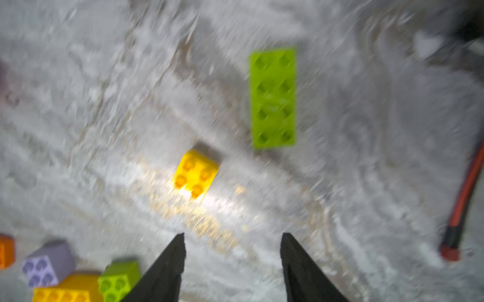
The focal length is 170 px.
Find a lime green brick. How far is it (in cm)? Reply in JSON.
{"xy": [273, 65], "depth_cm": 13.7}
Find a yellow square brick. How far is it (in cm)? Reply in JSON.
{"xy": [78, 288], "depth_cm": 18.5}
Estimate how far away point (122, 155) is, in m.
0.170
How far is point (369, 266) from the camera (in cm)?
17.4
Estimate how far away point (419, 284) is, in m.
0.174
